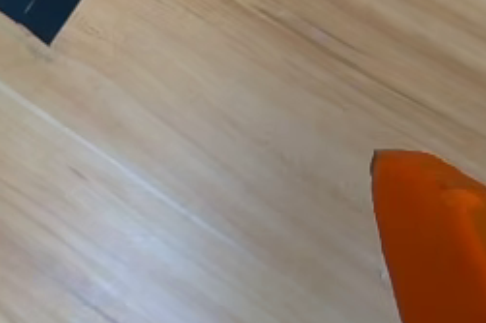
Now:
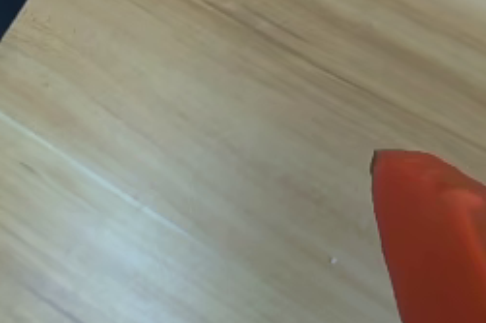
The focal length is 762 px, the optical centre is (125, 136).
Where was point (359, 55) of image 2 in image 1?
[415, 67]
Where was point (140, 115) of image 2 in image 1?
[190, 122]
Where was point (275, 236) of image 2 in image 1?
[325, 249]
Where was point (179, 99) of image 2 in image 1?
[230, 107]
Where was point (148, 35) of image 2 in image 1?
[200, 42]
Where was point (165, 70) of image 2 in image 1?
[217, 78]
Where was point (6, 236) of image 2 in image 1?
[53, 241]
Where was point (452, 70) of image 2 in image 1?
out of view
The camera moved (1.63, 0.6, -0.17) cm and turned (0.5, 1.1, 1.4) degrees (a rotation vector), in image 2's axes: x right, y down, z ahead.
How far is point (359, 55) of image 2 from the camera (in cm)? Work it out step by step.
Same point in image 1: (415, 67)
Lens distortion: small
Without the rotation = (415, 67) rotated by (-0.5, -1.1, -1.4) degrees = (396, 67)
Parallax in x = 396 - 359 = 37 px
Pixels from centre = 396 - 125 = 271 px
Depth = (focal length * move right - pixels from centre * move ahead) / parallax = (762 * 1.63 - 271 * (-0.17)) / 37 = (1242.06 - (-46.07)) / 37 = 1288.13 / 37 = 34.8 cm
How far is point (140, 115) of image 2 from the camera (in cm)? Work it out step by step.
Same point in image 1: (190, 122)
Lens distortion: small
Without the rotation = (190, 122) rotated by (-0.5, -1.1, -1.4) degrees = (175, 127)
Parallax in x = 175 - 140 = 35 px
Pixels from centre = 175 - 125 = 50 px
Depth = (focal length * move right - pixels from centre * move ahead) / parallax = (762 * 1.63 - 50 * (-0.17)) / 35 = (1242.06 - (-8.5)) / 35 = 1250.56 / 35 = 35.7 cm
